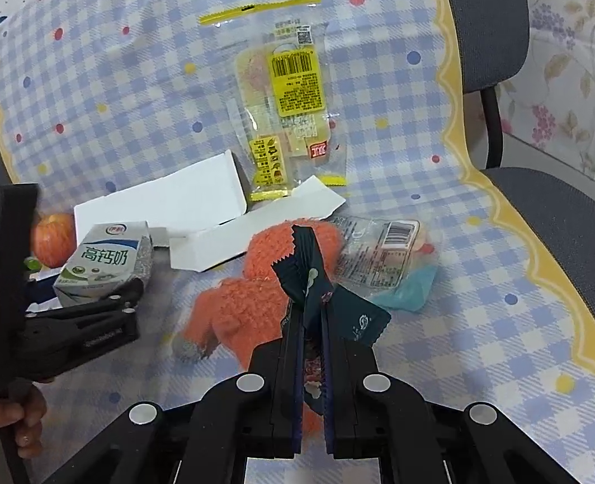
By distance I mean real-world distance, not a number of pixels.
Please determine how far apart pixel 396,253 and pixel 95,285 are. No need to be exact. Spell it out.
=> twenty-four centimetres
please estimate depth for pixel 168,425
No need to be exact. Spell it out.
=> seven centimetres
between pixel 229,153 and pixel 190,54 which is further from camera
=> pixel 229,153
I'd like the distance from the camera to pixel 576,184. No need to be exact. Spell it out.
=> thirty-seven centimetres
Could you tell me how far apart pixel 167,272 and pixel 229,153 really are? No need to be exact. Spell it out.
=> fifteen centimetres
